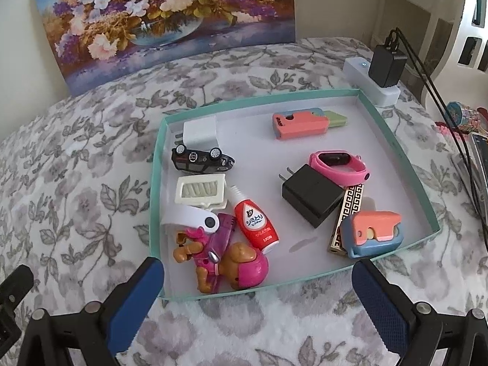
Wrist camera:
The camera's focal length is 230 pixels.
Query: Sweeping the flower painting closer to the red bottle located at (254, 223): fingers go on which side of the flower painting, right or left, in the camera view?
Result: Left.
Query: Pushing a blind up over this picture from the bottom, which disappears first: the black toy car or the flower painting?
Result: The black toy car.
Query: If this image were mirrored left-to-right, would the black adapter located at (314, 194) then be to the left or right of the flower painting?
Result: Left.
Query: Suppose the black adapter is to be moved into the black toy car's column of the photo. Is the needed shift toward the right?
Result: No.
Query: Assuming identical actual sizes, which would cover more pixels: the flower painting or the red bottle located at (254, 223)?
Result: The red bottle.
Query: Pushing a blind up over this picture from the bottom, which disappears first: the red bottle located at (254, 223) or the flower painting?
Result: The red bottle.
